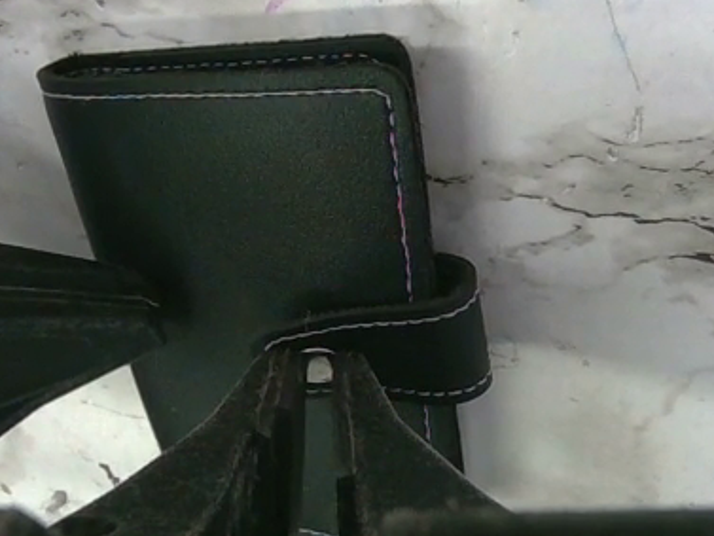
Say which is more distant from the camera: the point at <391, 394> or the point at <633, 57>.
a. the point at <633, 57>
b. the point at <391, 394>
b.
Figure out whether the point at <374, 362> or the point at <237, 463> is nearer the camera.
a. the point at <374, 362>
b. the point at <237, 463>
b.
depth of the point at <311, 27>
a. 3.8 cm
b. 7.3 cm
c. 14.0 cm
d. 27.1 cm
c.
